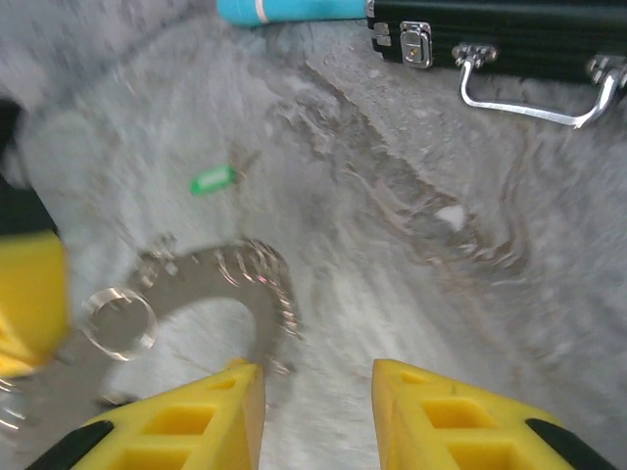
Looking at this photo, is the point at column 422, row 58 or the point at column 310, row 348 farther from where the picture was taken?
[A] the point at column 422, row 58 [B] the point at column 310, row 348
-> A
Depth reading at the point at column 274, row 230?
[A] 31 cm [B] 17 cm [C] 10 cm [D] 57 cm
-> A
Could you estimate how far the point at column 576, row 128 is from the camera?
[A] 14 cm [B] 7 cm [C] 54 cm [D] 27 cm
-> D
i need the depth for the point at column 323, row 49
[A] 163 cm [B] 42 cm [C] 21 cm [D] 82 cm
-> B
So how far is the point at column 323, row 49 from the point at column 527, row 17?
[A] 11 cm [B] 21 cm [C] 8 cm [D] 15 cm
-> B
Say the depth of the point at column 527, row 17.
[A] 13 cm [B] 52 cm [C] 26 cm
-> C
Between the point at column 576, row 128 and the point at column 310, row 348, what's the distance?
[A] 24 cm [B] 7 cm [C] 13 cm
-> A
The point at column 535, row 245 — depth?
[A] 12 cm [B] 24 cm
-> B
